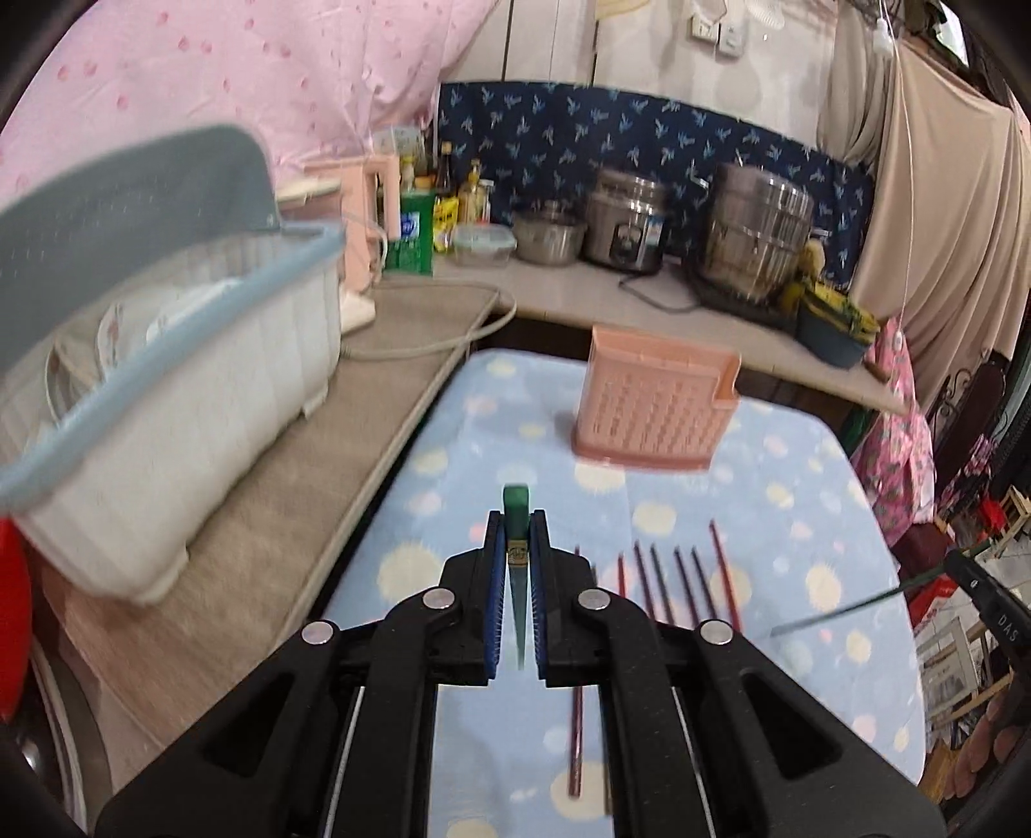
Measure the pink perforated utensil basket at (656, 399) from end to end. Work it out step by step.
True span ≈ 16.0 cm
Edge pixels: (647, 468), (670, 338)
Span in pixels = √((670 − 647)² + (468 − 338)²) = 132 px
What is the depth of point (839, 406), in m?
0.796
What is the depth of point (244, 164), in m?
0.298
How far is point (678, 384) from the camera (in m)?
0.403
